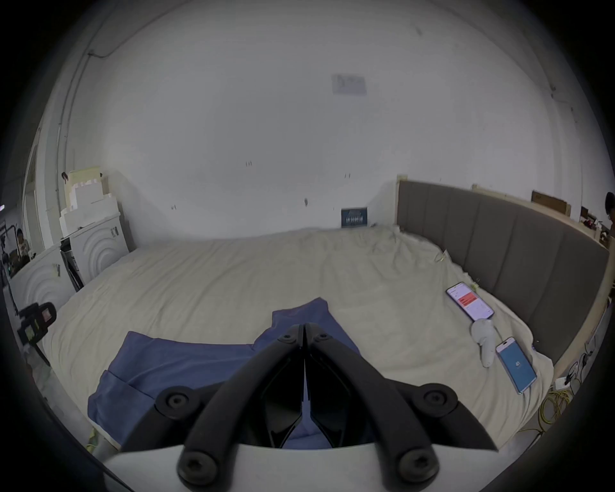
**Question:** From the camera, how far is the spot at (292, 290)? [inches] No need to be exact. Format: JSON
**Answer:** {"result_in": 22}

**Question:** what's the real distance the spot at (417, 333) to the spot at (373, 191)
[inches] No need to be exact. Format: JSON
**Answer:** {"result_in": 38}

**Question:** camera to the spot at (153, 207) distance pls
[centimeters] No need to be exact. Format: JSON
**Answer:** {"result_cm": 108}

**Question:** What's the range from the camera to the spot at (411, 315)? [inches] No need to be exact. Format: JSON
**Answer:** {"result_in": 16}

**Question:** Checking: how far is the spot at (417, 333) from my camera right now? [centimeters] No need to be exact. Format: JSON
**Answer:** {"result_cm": 34}

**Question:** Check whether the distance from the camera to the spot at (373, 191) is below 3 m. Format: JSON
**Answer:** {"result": true}

